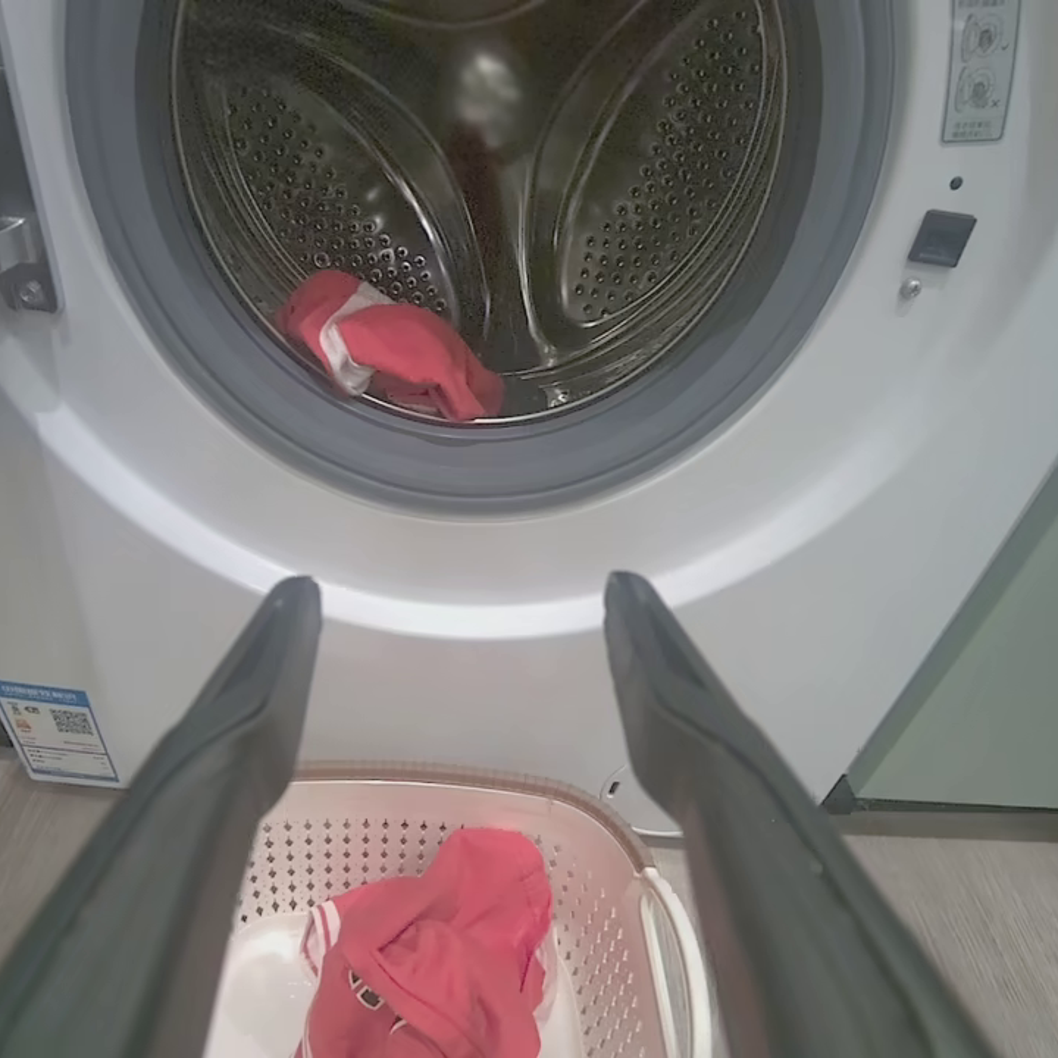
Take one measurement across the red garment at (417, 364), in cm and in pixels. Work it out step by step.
Real span ≈ 14.3 cm
Endpoints: (286, 304), (501, 403)
Span in the image = sqrt((501 - 286)^2 + (403 - 304)^2) = 237 px
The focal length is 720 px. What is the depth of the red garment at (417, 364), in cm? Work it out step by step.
Distance = focal length * real span / span in the image = 720 * 14.3 / 237 = 43.4 cm
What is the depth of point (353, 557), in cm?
43.1
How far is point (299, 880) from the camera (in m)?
0.498
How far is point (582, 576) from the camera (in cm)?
43.3
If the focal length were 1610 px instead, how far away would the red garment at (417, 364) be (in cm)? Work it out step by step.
Distance = focal length * real span / span in the image = 1610 * 14.3 / 237 = 97.1 cm
